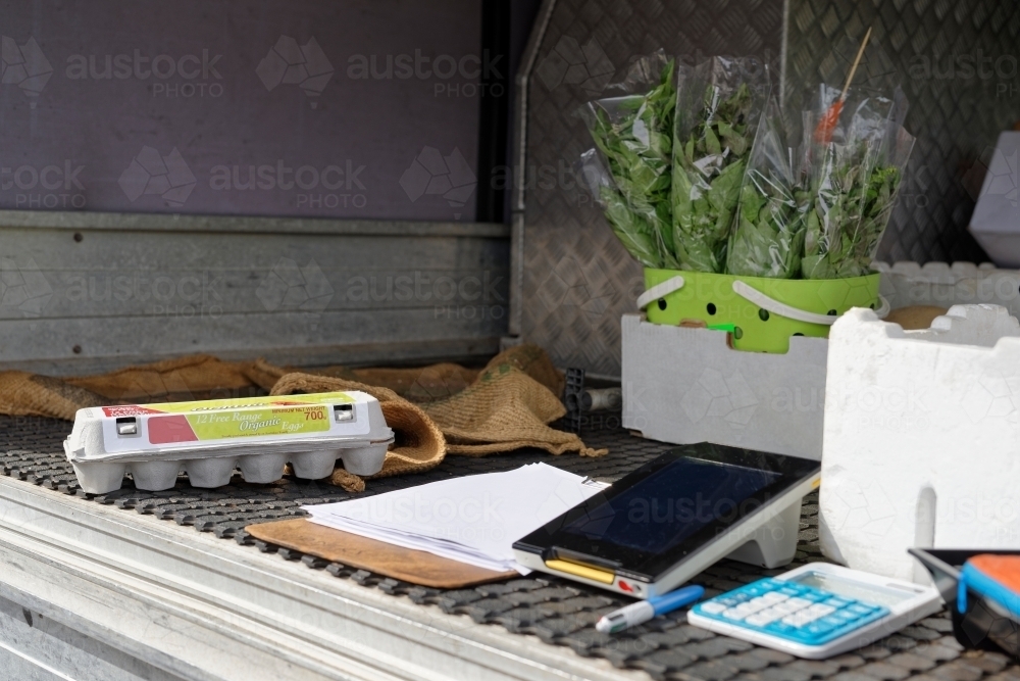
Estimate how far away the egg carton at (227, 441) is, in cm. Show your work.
Edge pixels: (65, 453), (393, 432)
Real span ~ 34.9 cm
Span in the image = sqrt((393 - 65)**2 + (453 - 432)**2) = 329 px
Focal length ~ 1080 px
Depth = focal length * real span / span in the image = 1080 * 34.9 / 329 = 114.6 cm
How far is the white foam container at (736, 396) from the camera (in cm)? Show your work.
Edge pixels: (620, 375), (825, 399)
Real span ~ 27.0 cm
Span in the image = sqrt((825 - 620)**2 + (399 - 375)**2) = 206 px
Depth = focal length * real span / span in the image = 1080 * 27.0 / 206 = 141.6 cm
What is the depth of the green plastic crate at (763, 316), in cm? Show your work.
Edge pixels: (637, 307), (889, 310)
Real span ~ 32.7 cm
Span in the image = sqrt((889 - 637)**2 + (310 - 307)**2) = 252 px
Depth = focal length * real span / span in the image = 1080 * 32.7 / 252 = 140.1 cm
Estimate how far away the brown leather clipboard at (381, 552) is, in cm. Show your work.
Edge pixels: (251, 524), (487, 583)
Real span ~ 20.5 cm
Span in the image = sqrt((487 - 251)**2 + (583 - 524)**2) = 243 px
Depth = focal length * real span / span in the image = 1080 * 20.5 / 243 = 91.1 cm
